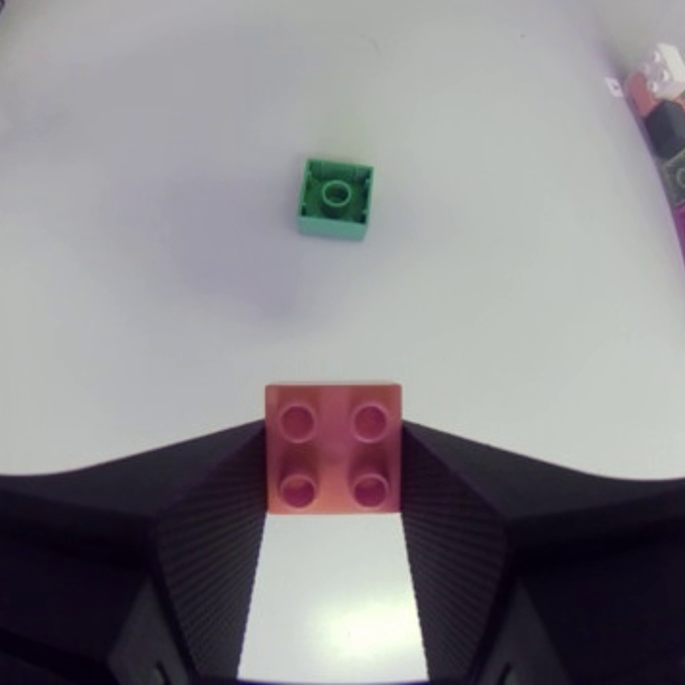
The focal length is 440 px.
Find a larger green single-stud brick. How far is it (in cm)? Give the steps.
Pixel: (333, 204)
Edge pixels: (301, 195), (368, 203)
Size in the image = sqrt((368 - 301)^2 + (203 - 195)^2) = 67 px
Physical size: about 3.3 cm
Depth = focal length * physical size / size in the image = 440 * 3.3 / 67 = 21.7 cm
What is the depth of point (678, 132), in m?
0.208
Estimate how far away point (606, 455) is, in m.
0.201
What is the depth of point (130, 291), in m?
0.201
